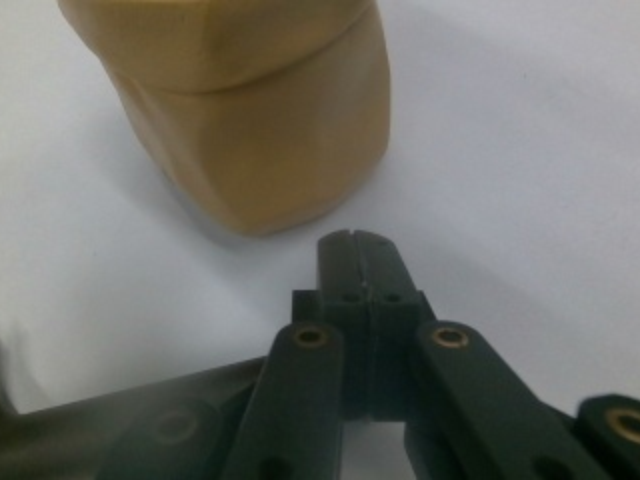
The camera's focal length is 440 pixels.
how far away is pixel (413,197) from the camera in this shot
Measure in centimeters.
The camera is 14.1cm from pixel (413,197).
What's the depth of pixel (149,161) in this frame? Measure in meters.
Close to 0.153m.
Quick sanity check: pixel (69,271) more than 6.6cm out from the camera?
yes
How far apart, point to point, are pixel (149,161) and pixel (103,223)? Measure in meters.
approx 0.027m
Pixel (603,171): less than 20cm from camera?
yes
